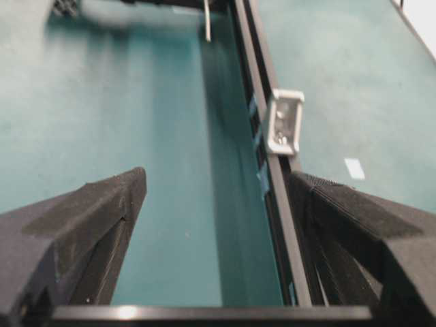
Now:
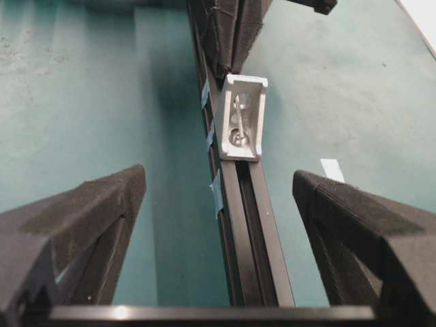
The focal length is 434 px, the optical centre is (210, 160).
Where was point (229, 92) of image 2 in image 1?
[274, 104]
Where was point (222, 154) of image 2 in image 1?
[268, 149]
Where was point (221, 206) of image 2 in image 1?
[268, 190]
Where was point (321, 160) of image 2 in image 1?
[345, 159]
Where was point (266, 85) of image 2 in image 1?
[302, 100]
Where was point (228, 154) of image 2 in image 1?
[273, 150]
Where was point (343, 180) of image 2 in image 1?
[363, 176]
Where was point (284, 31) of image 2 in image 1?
[315, 56]
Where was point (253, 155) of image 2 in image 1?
[292, 151]
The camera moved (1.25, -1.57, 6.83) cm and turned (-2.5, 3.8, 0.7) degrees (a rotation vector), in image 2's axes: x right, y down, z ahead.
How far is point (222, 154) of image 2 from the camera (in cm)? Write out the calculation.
In image 1: (268, 149)
Lens distortion: small
Corrected for the turn = (268, 149) rotated by (2.5, -3.8, -0.7) degrees = (239, 130)
Disparity in y = 130 - 154 = -24 px
Pixels from centre = 130 - 160 = -30 px
Depth = (focal length × move down - pixels from centre × move ahead) / disparity = (434 × (-1.57) - (-30) × 6.83) / (-24) = (-681.38 - (-204.9)) / (-24) = -476.48 / (-24) = 19.9 cm
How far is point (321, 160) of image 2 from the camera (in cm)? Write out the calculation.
In image 1: (345, 159)
Lens distortion: small
Corrected for the turn = (345, 159) rotated by (2.5, -3.8, -0.7) degrees = (314, 139)
Disparity in y = 139 - 160 = -21 px
Pixels from centre = 139 - 160 = -21 px
Depth = (focal length × move down - pixels from centre × move ahead) / disparity = (434 × (-1.57) - (-21) × 6.83) / (-21) = (-681.38 - (-143.43)) / (-21) = -537.95 / (-21) = 25.6 cm
